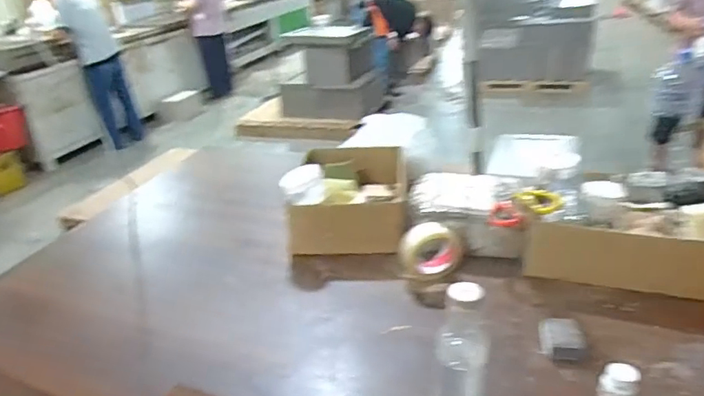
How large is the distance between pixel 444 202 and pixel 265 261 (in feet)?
1.42

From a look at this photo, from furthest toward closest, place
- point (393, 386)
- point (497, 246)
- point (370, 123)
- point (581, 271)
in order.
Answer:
point (370, 123), point (497, 246), point (581, 271), point (393, 386)

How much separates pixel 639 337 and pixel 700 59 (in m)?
1.95

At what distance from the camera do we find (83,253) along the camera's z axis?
1089 millimetres

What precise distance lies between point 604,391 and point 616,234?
28.2 centimetres

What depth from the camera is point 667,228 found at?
3.111 feet

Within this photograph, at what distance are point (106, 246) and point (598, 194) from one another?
40.41 inches

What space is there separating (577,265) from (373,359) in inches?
16.01

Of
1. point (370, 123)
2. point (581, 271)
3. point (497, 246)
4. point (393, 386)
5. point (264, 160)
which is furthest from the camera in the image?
point (264, 160)

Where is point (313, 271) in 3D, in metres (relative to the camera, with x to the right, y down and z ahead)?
(-0.077, 0.146, 1.000)

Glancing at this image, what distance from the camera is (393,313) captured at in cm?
90.9

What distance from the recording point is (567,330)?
80.2 cm

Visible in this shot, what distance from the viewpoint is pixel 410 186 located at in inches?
43.17

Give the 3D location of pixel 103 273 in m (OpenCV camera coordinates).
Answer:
(-0.523, 0.159, 1.021)

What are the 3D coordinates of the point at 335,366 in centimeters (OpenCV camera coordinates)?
(-2.6, 26.7, 78.6)

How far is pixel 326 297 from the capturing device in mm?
939

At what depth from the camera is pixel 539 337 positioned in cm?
83.0

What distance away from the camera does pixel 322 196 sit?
104.1 cm

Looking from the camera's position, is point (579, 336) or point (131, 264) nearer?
point (579, 336)

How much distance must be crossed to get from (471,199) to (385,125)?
340 millimetres

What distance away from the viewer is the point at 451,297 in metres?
0.62

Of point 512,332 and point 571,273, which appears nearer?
point 512,332

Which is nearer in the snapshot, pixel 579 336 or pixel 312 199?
pixel 579 336
